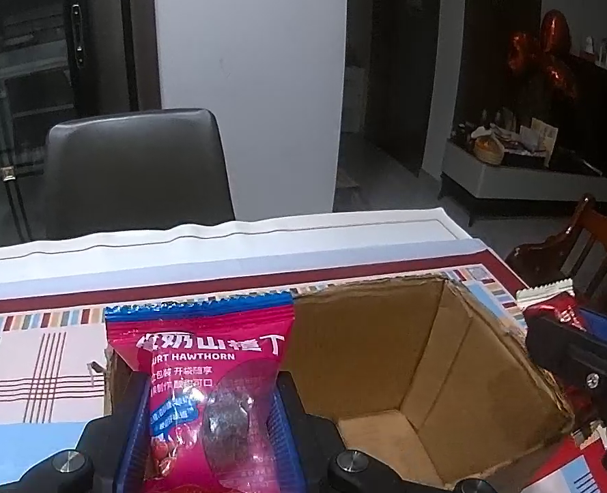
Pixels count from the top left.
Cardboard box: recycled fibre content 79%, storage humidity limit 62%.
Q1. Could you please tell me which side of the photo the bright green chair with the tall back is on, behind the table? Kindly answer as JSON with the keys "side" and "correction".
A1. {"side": "left", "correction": "The chair behind the table is black or dark grey, not bright green."}

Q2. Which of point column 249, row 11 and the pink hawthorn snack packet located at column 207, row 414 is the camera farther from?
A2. Point column 249, row 11.

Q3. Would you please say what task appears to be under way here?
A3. It looks like packaged items are being picked up and moved into or out of an open box.

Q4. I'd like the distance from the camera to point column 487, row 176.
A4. Around 2154 mm.

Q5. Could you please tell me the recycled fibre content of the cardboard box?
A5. 79% recycled fibre.

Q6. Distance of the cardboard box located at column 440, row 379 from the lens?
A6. Around 305 mm.

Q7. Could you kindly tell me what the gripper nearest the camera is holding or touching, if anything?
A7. It is holding a pink snack packet with a blue top edge.

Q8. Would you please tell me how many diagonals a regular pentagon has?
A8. A regular pentagon has five diagonals.

